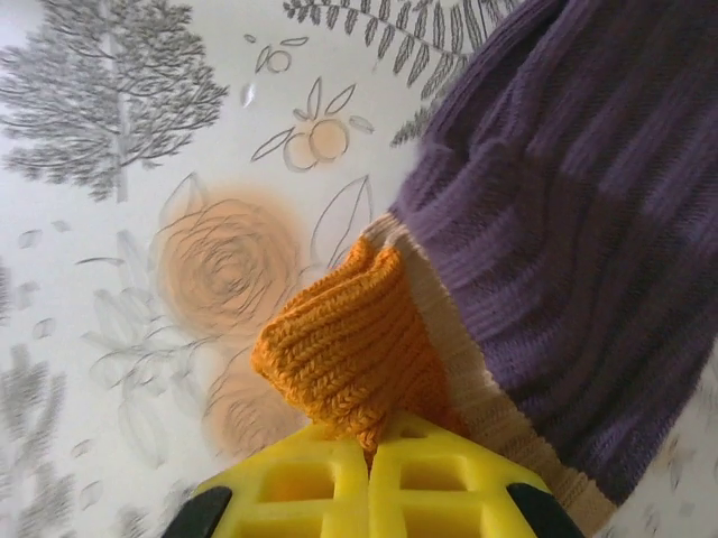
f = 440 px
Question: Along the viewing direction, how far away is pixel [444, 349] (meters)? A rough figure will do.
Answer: 0.10

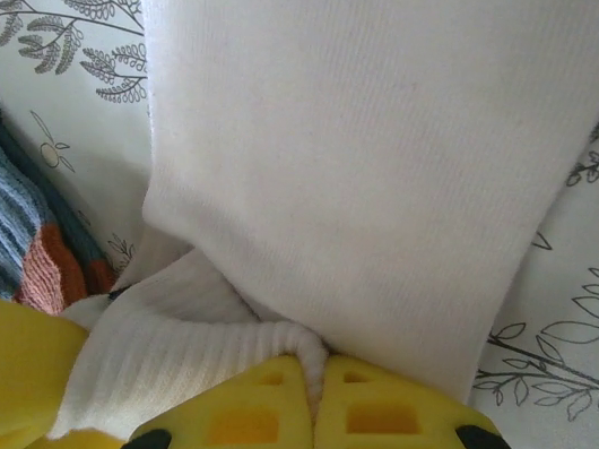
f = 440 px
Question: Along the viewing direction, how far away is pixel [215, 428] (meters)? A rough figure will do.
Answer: 0.07

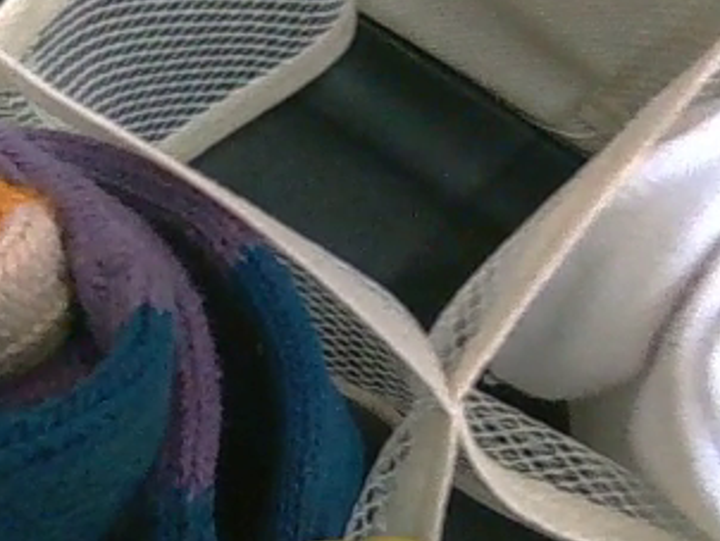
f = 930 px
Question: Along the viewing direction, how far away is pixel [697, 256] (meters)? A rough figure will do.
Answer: 0.10

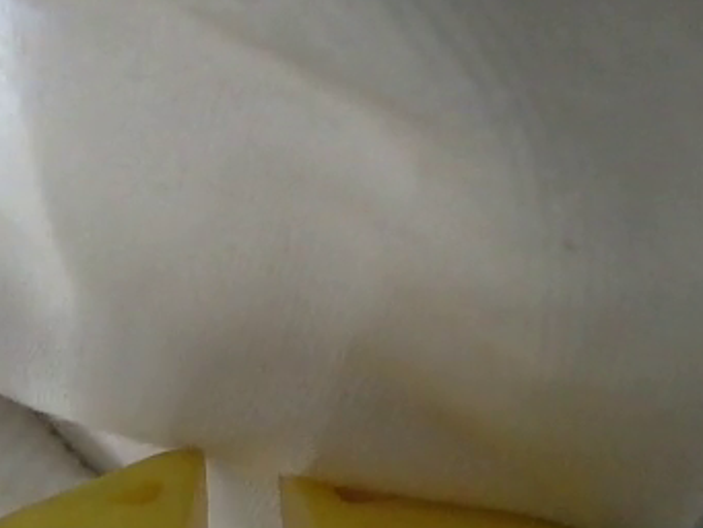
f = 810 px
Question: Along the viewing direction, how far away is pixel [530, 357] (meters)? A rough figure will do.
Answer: 0.07

